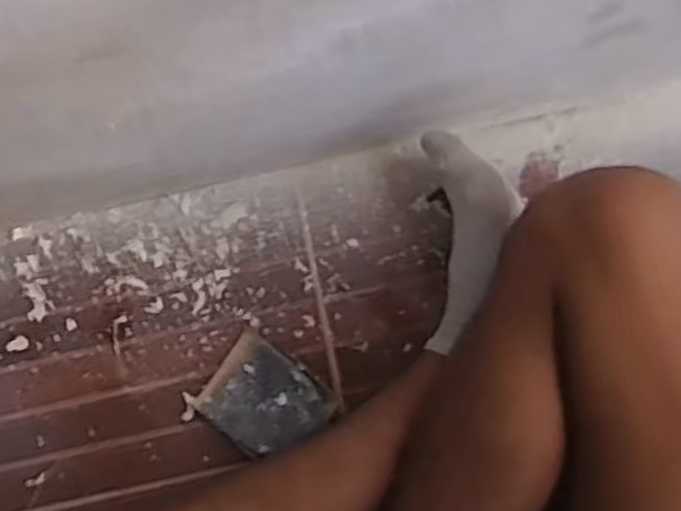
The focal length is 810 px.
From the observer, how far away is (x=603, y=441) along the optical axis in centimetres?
50.6

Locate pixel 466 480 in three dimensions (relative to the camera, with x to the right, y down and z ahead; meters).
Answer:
(0.088, 0.156, 0.555)

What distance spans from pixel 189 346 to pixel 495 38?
0.352 metres

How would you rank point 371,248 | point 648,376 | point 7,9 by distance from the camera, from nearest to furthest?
1. point 7,9
2. point 648,376
3. point 371,248

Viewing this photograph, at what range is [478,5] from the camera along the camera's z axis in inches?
19.47

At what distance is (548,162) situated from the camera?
693 mm

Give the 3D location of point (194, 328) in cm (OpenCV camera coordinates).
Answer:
(-12.2, 6.2, 69.4)

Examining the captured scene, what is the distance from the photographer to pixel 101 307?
2.331 feet

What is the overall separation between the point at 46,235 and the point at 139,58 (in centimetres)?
30.0

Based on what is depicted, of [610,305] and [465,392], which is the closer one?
[610,305]

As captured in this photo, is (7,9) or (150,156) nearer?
(7,9)

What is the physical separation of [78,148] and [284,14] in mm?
203

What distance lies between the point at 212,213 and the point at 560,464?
36.4 cm

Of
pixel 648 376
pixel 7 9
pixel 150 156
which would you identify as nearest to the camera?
pixel 7 9

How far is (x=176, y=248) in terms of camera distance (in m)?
0.711

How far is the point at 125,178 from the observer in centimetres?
66.4

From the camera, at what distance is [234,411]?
26.01 inches

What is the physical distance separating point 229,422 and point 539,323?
279mm

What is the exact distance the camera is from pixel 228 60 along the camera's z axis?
50.2 centimetres

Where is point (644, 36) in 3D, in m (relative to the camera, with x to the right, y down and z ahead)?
(0.224, -0.161, 0.584)

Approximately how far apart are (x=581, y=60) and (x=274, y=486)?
39.6cm

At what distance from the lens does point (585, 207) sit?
0.490m

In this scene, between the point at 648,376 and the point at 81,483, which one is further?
the point at 81,483
